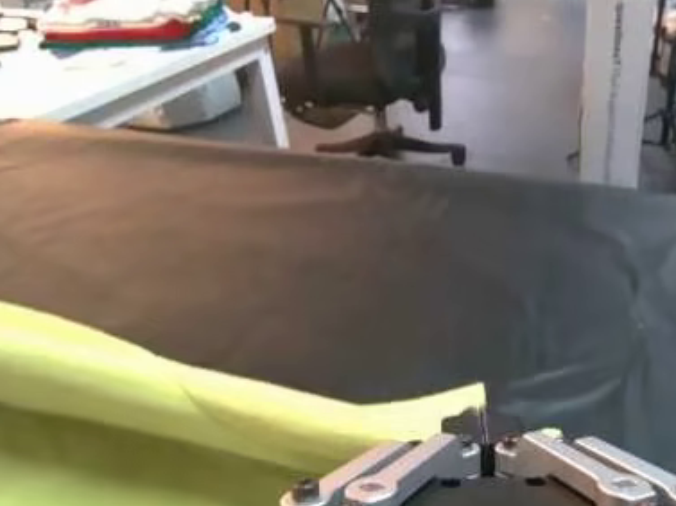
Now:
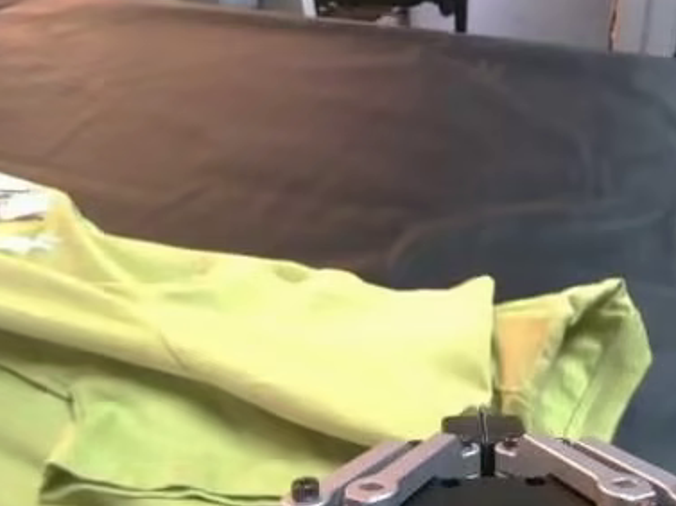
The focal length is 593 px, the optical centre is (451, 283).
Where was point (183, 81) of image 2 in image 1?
[113, 224]
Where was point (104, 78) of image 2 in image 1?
[31, 221]
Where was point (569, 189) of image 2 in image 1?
[510, 356]
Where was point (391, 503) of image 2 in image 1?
moved
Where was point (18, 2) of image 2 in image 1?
out of view
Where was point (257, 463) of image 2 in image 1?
out of view
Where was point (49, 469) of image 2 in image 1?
out of view
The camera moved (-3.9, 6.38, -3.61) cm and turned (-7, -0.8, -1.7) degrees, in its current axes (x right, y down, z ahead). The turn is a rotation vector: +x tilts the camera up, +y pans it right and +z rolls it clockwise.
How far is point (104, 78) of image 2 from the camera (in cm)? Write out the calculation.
In image 1: (31, 221)
Lens distortion: small
Corrected for the turn = (31, 221) rotated by (7, 0.8, 1.7) degrees = (37, 135)
Shift in x = 37 - 104 = -67 px
Pixels from centre = 37 - 451 = -414 px
Depth = (focal length × move right - pixels from centre × move ahead) / shift = (593 × (-3.9) - (-414) × (-3.61)) / (-67) = (-2312.7 - 1494.54) / (-67) = -3807.24 / (-67) = 56.8 cm
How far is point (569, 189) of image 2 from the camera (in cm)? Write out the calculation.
In image 1: (510, 356)
Lens distortion: small
Corrected for the turn = (510, 356) rotated by (7, 0.8, 1.7) degrees = (517, 285)
Shift in y = 285 - 189 = 96 px
Pixels from centre = 285 - 283 = 2 px
Depth = (focal length × move down - pixels from centre × move ahead) / shift = (593 × 6.38 - 2 × (-3.61)) / 96 = (3783.34 - (-7.22)) / 96 = 3790.56 / 96 = 39.5 cm
